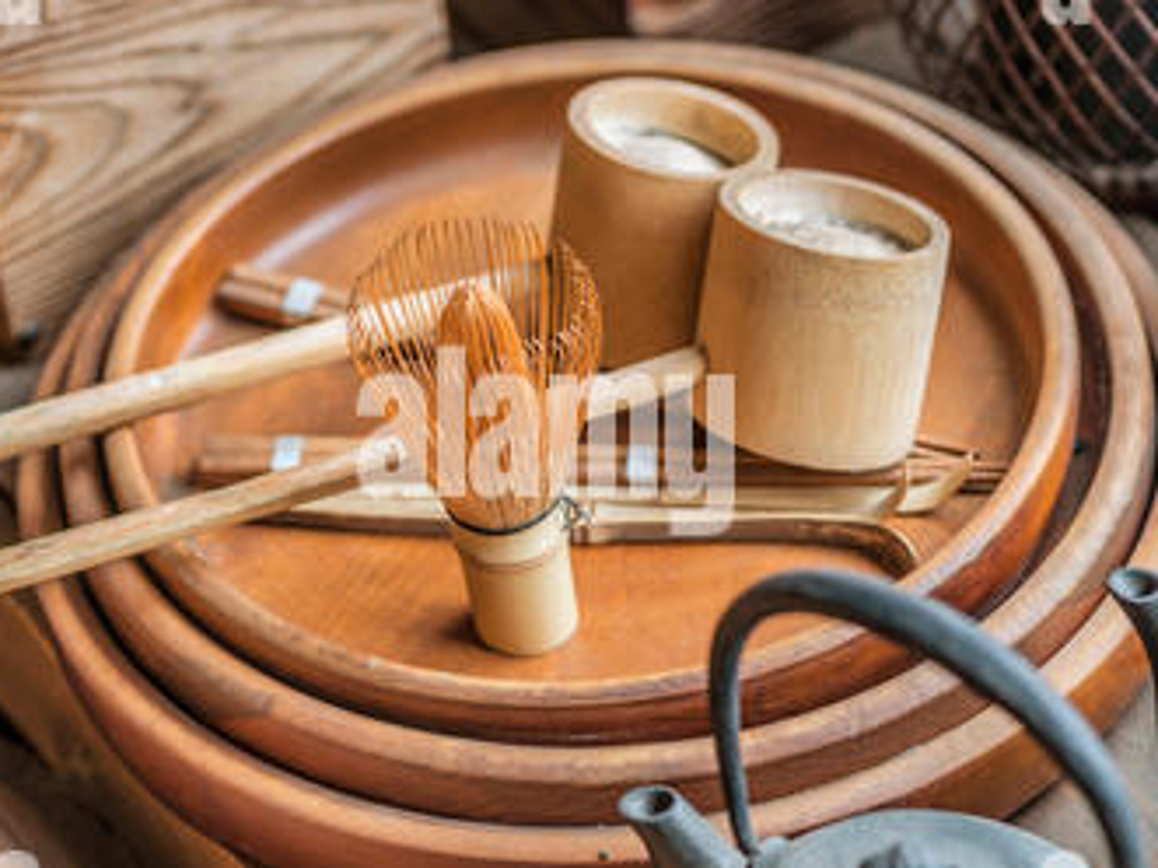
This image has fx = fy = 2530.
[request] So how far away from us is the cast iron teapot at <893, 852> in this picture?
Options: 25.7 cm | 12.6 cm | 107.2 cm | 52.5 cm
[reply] 52.5 cm
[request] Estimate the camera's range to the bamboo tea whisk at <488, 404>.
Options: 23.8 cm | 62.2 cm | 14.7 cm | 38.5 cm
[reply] 62.2 cm
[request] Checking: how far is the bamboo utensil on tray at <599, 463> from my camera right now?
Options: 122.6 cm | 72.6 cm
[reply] 72.6 cm
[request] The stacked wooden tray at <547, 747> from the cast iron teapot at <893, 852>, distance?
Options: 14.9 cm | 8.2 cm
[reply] 14.9 cm
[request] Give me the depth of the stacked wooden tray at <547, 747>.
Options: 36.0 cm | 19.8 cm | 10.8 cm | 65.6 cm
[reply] 65.6 cm
